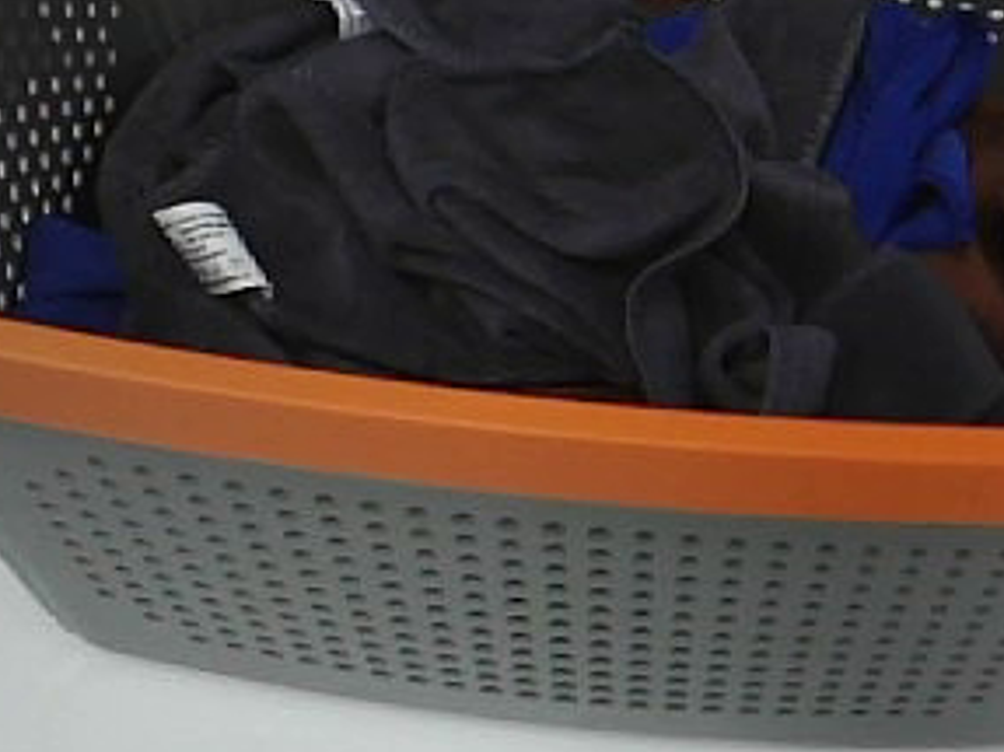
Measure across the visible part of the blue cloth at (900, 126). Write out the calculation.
Real size ≈ 4.2 cm
Edges: (838, 120), (967, 134)
Apparent size = √((967 - 838)² + (134 - 120)²) = 130 px
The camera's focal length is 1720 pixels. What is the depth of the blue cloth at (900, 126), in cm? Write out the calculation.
Depth = focal length × real size / apparent size = 1720 × 4.2 / 130 = 55.6 cm
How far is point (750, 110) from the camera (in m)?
0.502
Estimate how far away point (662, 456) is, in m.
0.339
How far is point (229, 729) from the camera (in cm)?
50.9
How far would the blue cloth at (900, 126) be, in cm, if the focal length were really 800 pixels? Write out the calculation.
Depth = focal length × real size / apparent size = 800 × 4.2 / 130 = 25.8 cm
